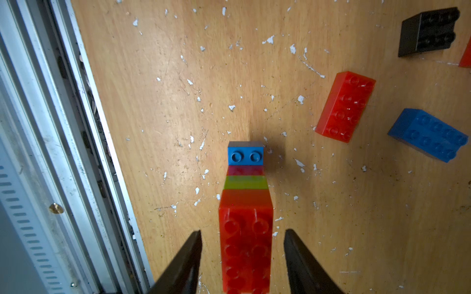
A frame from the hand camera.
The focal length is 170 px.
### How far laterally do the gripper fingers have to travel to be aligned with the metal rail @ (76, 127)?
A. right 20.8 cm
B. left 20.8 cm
B

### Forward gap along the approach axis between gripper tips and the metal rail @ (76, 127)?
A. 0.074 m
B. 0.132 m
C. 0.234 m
B

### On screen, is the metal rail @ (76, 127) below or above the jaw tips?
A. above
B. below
A

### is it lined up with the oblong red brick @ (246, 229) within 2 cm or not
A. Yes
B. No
A

